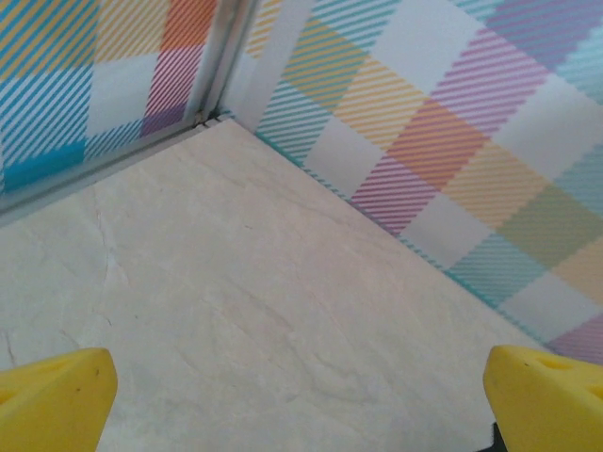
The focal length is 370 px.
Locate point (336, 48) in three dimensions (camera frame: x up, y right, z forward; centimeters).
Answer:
(21.8, 5.0, 44.9)

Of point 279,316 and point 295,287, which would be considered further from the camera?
point 295,287

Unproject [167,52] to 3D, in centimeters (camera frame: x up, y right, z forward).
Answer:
(19.6, -14.4, 41.1)

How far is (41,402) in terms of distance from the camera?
0.222 ft

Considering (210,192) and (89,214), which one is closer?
(89,214)

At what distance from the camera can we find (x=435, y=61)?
415 mm

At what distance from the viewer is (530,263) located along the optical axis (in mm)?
478

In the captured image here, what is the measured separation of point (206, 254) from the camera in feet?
1.140

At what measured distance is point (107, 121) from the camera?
0.401 m

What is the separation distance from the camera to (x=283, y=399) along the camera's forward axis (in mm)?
288

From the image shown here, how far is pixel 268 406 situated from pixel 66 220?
222mm

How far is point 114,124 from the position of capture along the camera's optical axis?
0.413 metres

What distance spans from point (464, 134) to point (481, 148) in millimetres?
26

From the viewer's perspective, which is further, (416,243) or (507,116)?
(416,243)

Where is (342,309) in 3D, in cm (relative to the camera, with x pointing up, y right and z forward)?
(-8.4, 4.7, 37.8)

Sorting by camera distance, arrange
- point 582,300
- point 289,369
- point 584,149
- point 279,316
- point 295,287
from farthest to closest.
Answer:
point 582,300, point 584,149, point 295,287, point 279,316, point 289,369

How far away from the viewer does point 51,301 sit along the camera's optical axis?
258 mm

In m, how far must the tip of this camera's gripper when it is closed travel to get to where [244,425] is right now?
0.204

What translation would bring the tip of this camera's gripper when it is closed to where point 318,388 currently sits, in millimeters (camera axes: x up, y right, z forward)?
(-99, 18, 215)

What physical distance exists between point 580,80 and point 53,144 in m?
0.530

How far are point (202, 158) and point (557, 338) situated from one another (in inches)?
21.19

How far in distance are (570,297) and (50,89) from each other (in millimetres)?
629

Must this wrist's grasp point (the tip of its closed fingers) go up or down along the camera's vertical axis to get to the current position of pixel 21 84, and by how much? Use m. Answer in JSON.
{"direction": "up", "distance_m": 0.148}

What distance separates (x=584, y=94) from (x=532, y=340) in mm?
316

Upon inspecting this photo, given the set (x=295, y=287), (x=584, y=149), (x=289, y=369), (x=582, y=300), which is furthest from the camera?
(x=582, y=300)

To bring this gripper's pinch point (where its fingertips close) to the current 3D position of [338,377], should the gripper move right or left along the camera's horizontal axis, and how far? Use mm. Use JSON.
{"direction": "right", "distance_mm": 37}

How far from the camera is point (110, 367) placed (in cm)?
9.2
